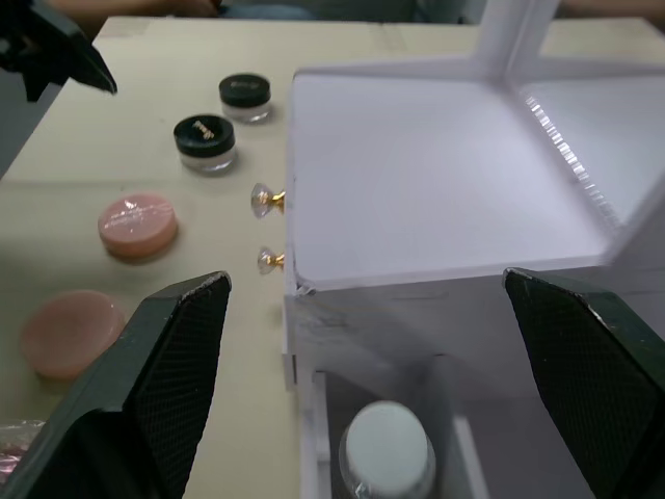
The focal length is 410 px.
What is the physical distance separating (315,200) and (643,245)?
0.367ft

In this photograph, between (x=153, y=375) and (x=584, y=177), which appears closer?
(x=153, y=375)

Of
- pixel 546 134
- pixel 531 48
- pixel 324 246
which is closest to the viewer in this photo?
pixel 324 246

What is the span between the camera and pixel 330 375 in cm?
17.3

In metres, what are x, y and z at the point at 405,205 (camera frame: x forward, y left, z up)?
(0.144, -0.026, 0.015)

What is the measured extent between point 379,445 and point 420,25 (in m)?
0.607

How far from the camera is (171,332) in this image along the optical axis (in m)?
0.067

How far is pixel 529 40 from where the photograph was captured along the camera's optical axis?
0.228m

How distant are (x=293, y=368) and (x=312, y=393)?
0.013m

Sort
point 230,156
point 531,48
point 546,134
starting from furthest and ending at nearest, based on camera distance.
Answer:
1. point 230,156
2. point 531,48
3. point 546,134

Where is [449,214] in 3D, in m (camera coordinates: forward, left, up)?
(0.141, -0.040, 0.012)

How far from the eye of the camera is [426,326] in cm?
15.1

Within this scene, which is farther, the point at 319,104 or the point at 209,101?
the point at 209,101

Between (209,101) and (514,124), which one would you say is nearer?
(514,124)

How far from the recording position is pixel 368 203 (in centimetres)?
14.5

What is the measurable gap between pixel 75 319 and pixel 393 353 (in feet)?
0.629

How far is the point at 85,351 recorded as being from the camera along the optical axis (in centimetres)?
22.4

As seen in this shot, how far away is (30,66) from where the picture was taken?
23.1 cm

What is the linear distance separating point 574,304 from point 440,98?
151 mm

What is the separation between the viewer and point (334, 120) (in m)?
0.186

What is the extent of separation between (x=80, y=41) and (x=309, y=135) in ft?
0.450

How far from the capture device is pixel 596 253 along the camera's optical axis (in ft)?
0.434

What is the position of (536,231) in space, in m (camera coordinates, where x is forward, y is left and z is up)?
(0.136, -0.069, 0.006)
